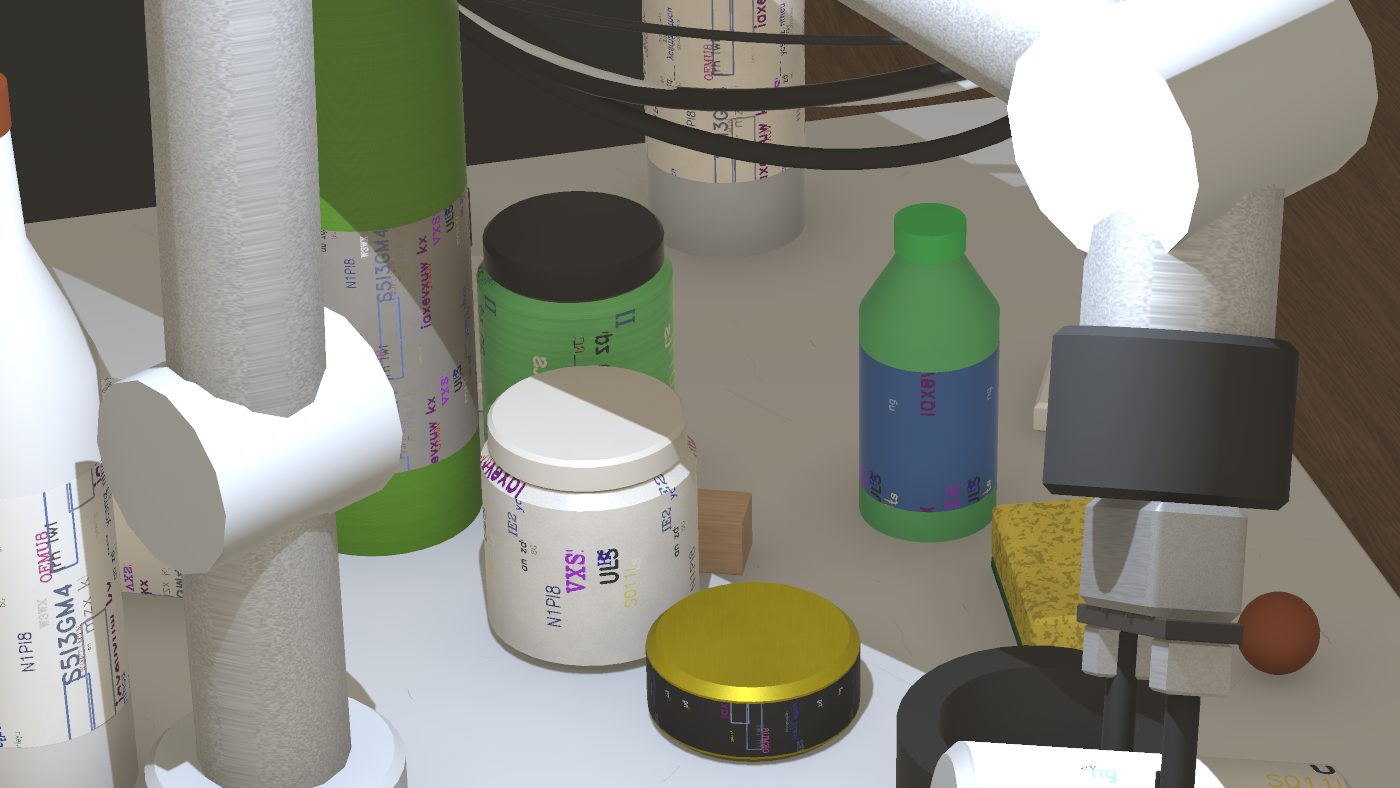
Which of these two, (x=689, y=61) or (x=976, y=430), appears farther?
(x=689, y=61)

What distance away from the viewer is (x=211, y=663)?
5.438ft

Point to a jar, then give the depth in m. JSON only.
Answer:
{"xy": [587, 514], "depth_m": 1.771}

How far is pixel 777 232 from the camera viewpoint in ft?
6.97

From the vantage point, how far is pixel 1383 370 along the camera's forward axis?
3.37m

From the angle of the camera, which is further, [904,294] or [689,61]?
[689,61]

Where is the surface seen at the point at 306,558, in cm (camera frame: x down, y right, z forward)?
(6.0, -14.4, 163.6)

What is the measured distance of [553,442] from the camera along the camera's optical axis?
5.832ft

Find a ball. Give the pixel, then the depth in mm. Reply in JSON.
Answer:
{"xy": [1279, 633], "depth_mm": 1781}

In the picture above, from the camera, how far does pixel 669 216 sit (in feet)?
6.96

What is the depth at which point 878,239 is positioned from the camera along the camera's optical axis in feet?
7.00

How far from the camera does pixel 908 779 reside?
167.9cm

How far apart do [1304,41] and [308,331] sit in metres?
0.42

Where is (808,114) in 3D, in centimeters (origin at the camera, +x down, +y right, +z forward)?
(-23.5, 9.1, 376.5)

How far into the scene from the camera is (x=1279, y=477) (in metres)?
1.33

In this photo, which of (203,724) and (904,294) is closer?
(203,724)

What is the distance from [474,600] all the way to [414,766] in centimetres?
12.2

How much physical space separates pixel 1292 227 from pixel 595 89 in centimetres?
168.8

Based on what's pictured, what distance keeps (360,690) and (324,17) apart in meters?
0.27
